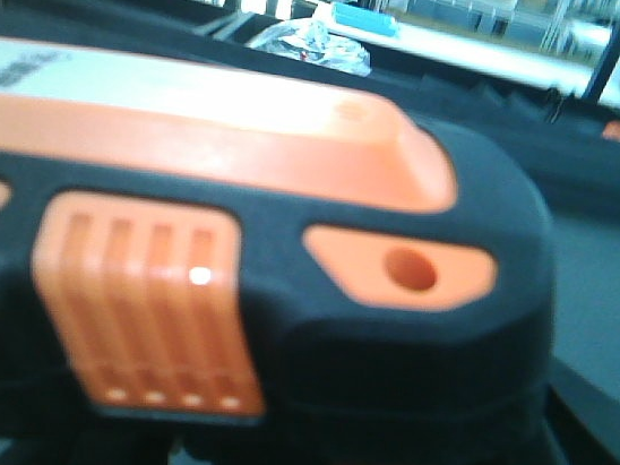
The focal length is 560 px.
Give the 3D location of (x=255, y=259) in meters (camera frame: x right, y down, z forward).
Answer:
(-0.006, 0.003, 0.060)

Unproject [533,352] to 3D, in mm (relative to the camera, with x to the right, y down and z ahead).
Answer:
(24, 13, 62)

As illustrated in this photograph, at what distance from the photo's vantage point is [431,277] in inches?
2.44

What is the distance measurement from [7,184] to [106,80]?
0.027 meters

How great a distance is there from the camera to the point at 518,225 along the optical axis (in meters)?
0.066

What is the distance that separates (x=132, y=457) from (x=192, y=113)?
0.052 meters

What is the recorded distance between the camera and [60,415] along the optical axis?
6.8cm

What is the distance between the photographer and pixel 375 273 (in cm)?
6.1

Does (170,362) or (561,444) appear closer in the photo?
(170,362)

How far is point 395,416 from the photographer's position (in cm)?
6.2

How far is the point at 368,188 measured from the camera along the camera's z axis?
0.225 ft

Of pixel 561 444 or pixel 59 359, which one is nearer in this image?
pixel 59 359

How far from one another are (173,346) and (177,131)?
2.7 centimetres

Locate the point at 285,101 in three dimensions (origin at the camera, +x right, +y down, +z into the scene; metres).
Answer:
(-0.004, -0.020, 0.086)

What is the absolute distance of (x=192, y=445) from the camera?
72 mm

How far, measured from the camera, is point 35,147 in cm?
6.6

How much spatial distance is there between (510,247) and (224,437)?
40mm

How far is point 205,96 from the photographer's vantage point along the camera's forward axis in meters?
0.084

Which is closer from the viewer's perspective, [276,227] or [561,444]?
[276,227]

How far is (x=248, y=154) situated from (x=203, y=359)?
25 mm

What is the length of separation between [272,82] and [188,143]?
2.9 cm
